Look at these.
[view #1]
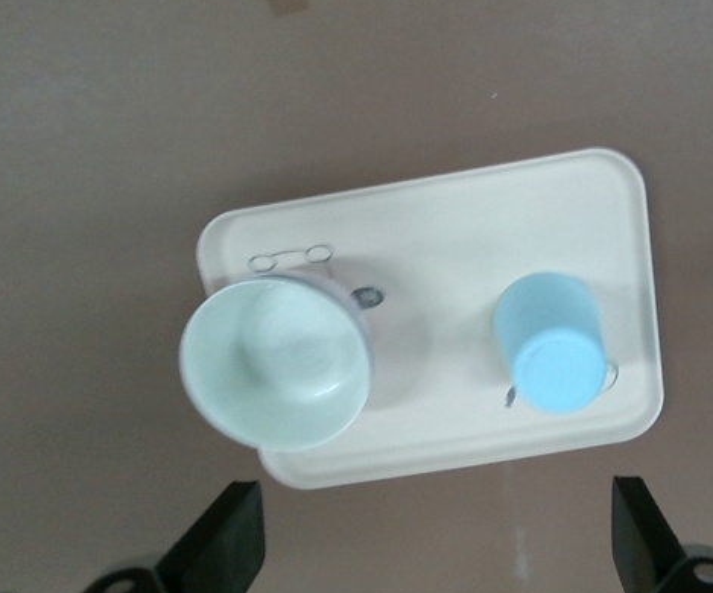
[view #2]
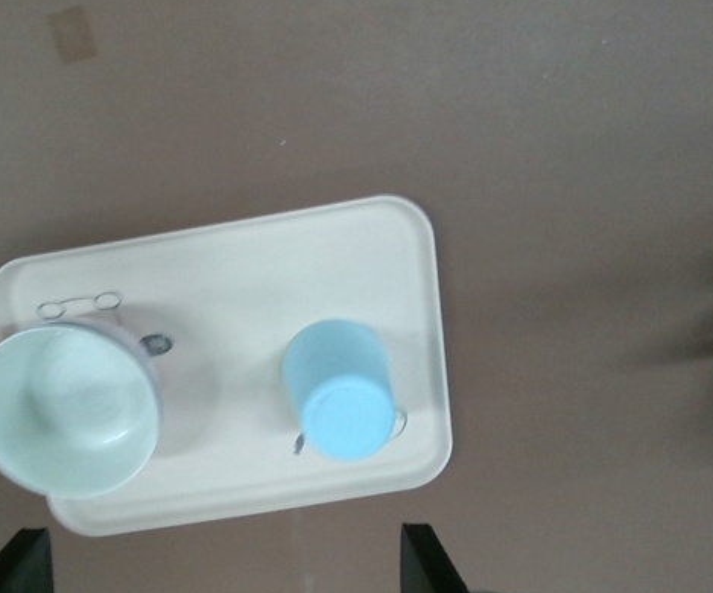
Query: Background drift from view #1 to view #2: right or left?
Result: left
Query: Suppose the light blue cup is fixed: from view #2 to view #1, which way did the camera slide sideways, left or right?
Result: left
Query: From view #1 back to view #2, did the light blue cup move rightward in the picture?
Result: no
